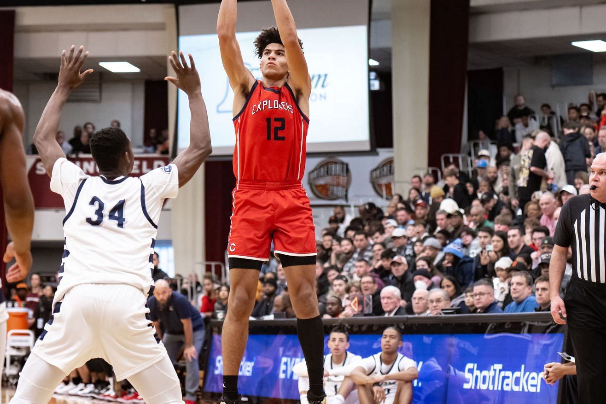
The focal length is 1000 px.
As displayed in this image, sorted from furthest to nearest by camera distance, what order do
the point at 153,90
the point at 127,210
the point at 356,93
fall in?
the point at 153,90 → the point at 356,93 → the point at 127,210

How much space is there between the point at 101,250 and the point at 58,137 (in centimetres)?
2192

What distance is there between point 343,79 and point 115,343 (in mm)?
15905

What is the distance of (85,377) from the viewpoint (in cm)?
1525

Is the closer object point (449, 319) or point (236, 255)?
point (236, 255)

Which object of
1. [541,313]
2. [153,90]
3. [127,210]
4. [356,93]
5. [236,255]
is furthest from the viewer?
[153,90]

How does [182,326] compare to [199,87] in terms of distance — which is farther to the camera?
[182,326]

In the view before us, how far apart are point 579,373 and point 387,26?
56.0 ft

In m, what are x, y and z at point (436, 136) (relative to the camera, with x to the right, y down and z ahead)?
(2.88, -1.42, 21.66)

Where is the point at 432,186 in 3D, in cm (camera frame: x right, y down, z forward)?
(228, -28, 1773)

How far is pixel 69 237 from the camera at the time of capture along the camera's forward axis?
4721 millimetres

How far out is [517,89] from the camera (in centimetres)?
2513

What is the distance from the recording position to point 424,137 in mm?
21724

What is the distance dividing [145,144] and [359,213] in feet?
28.5

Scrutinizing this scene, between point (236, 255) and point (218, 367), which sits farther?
point (218, 367)

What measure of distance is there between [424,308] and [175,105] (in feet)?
42.9

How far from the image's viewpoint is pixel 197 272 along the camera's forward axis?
23.8 meters

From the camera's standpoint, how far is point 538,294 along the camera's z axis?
9.03 m

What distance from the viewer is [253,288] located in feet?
19.2

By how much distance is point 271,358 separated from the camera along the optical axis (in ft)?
41.1

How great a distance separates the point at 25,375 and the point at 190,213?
1954 cm

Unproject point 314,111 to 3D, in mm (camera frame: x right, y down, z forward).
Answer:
(237, -1837, 20232)

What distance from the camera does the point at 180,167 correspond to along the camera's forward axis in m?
4.92
